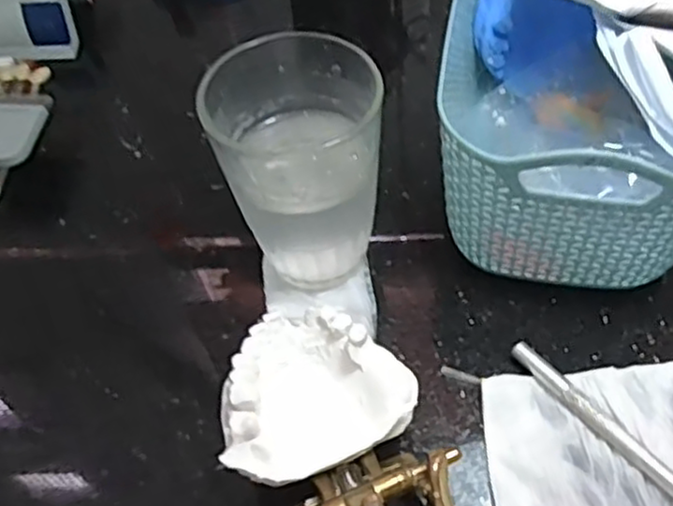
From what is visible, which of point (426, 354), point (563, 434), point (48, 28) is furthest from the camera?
point (48, 28)

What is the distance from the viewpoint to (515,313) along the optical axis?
0.313m

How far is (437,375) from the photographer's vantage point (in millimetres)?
297

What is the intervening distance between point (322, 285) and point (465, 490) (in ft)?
0.372

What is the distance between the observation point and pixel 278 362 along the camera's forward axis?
27.5 cm

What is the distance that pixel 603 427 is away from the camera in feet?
0.881

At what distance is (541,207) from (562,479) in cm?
10.5

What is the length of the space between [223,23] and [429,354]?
0.330 metres

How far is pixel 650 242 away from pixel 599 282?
3.5 centimetres

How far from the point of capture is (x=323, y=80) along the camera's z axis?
30.3 cm

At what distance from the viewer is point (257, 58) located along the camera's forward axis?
0.298 m

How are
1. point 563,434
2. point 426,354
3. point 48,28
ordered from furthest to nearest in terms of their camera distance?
point 48,28
point 426,354
point 563,434

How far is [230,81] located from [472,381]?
156 millimetres

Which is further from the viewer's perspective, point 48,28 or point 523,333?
point 48,28

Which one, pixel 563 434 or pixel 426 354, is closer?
pixel 563 434

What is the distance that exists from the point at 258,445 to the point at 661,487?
0.152 metres

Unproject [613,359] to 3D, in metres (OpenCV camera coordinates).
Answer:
(0.120, 0.046, 0.295)

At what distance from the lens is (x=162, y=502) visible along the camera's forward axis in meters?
0.276

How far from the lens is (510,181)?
26.3cm

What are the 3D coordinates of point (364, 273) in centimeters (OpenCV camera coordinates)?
(1.5, 1.1, 33.4)

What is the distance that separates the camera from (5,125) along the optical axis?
37.8 cm

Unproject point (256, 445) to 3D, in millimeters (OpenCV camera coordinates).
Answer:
(-28, 70, 254)
